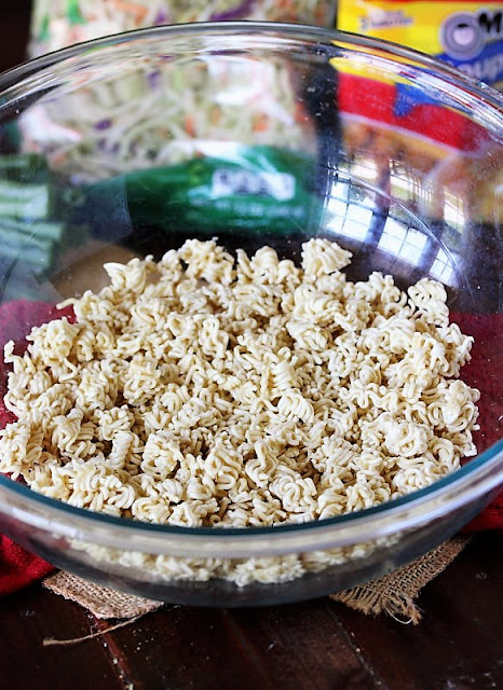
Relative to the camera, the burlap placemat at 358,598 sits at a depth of 0.671m.
